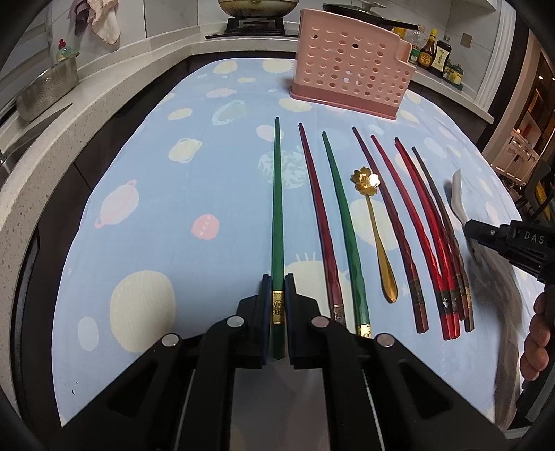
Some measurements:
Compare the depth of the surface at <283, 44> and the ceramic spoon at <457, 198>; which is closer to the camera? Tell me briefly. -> Looks like the ceramic spoon at <457, 198>.
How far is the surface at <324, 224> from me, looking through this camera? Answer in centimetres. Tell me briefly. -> I'd estimate 15.1 centimetres.
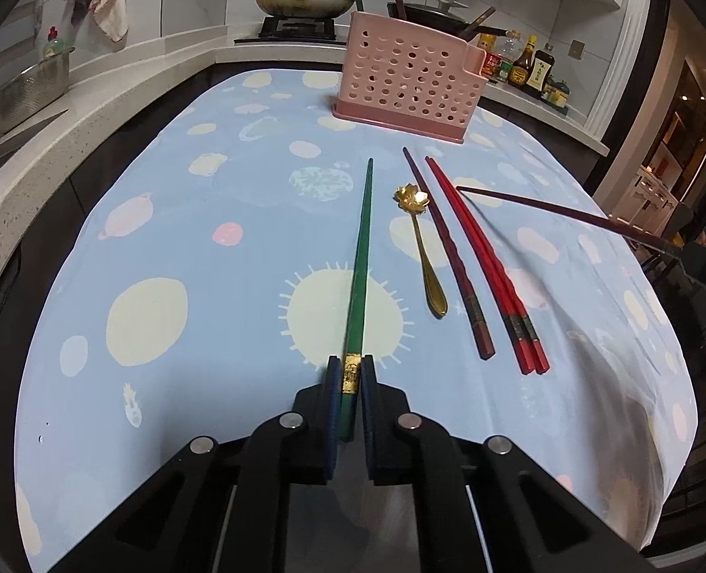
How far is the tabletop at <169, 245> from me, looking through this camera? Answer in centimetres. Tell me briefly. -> I'd estimate 15.5 centimetres.
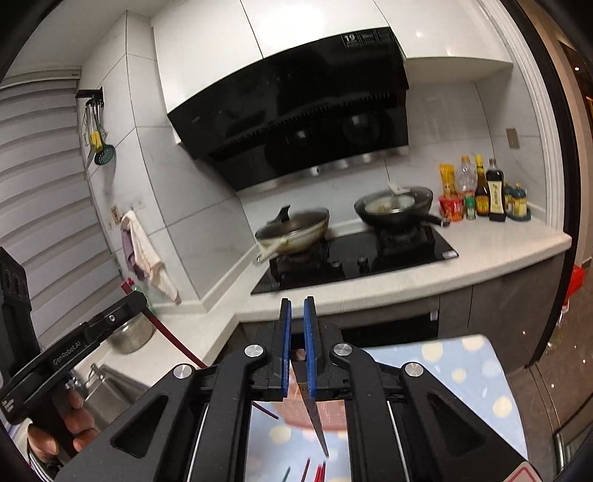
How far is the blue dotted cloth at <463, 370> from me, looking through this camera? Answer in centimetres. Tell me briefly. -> I'd estimate 32.7 centimetres.
